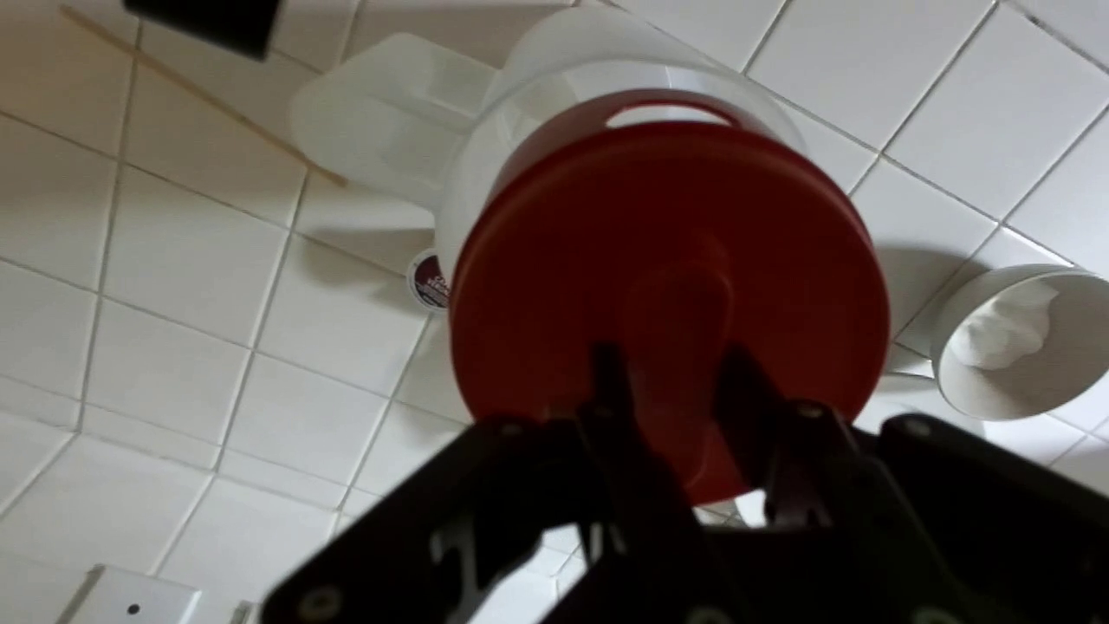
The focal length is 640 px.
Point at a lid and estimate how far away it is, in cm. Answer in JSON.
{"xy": [668, 241], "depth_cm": 15.0}
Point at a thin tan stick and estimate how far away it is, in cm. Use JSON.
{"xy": [148, 61], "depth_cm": 38.4}
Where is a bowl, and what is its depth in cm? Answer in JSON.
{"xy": [1018, 391], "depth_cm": 47.6}
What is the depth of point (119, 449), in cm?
54.5
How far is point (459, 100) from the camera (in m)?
0.394
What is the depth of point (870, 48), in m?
0.386
